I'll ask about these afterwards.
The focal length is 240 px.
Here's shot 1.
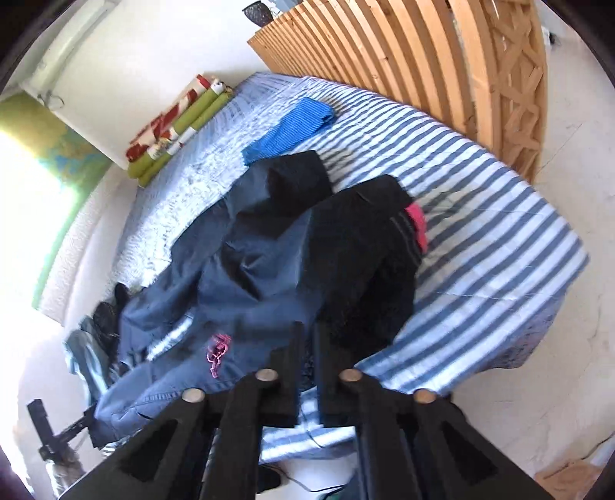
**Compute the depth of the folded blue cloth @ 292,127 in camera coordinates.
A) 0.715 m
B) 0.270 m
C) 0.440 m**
C

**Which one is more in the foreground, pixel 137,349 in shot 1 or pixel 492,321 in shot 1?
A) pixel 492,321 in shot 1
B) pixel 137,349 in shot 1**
A

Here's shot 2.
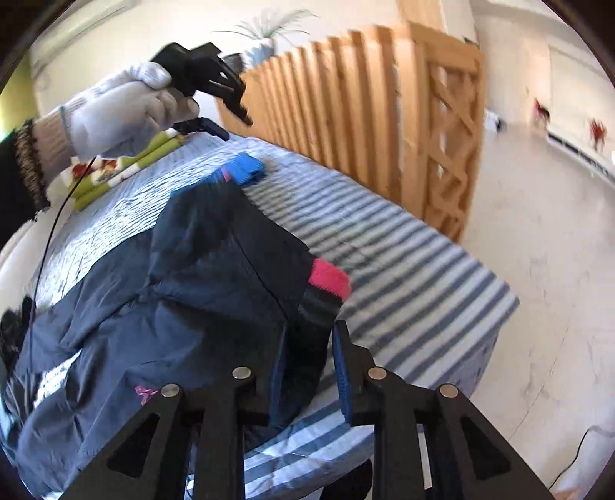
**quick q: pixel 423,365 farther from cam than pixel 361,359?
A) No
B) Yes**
B

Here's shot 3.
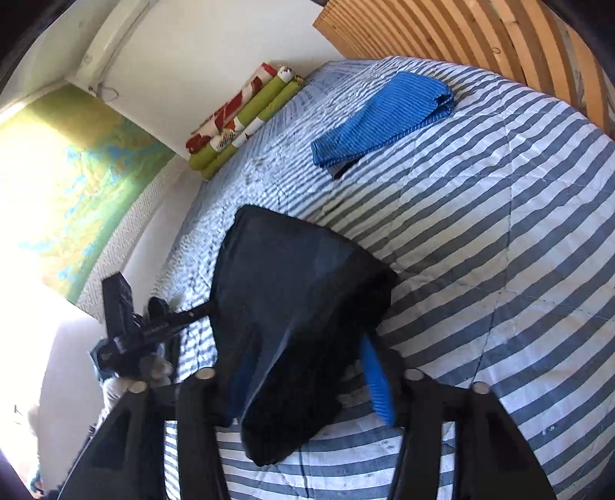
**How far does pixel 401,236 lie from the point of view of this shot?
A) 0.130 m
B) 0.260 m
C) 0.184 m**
C

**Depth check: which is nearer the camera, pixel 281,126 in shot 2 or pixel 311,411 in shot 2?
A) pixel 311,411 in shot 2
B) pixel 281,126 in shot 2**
A

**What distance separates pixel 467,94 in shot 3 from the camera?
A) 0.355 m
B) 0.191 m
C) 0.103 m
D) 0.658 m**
B

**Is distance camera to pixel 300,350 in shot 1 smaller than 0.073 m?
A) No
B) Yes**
A

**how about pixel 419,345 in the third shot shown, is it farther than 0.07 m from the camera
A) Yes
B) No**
A

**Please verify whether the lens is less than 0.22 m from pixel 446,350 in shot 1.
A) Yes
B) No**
A

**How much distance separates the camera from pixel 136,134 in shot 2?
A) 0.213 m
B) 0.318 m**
A

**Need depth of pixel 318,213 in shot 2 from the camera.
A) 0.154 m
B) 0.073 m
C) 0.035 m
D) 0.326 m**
D

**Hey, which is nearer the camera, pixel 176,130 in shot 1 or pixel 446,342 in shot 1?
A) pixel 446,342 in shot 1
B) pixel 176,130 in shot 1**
A

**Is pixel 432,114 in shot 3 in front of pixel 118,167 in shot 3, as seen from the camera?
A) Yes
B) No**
A

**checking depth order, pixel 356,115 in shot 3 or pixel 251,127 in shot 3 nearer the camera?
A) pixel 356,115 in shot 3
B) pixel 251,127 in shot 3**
A

